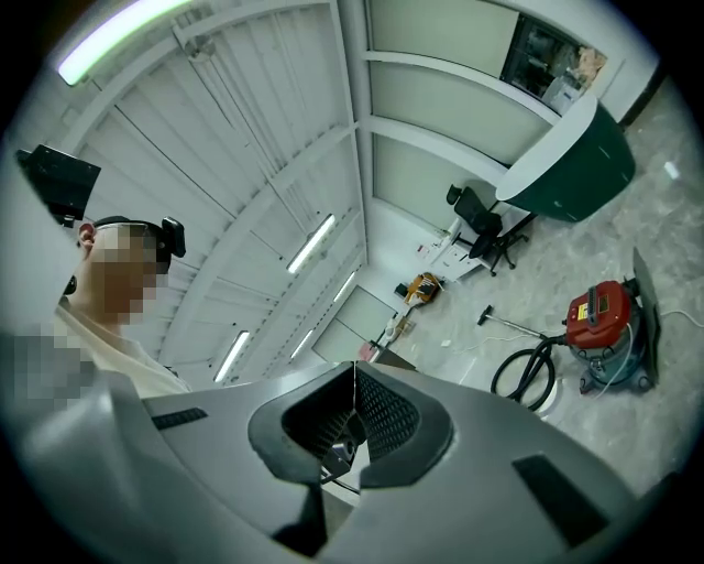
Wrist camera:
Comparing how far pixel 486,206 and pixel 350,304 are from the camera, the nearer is pixel 486,206.
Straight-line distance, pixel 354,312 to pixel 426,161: 5.18 meters.
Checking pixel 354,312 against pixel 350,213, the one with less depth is pixel 350,213.
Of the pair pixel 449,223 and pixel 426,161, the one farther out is pixel 449,223.
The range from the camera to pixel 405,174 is 2.49 meters.
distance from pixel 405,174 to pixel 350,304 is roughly 4.72 meters
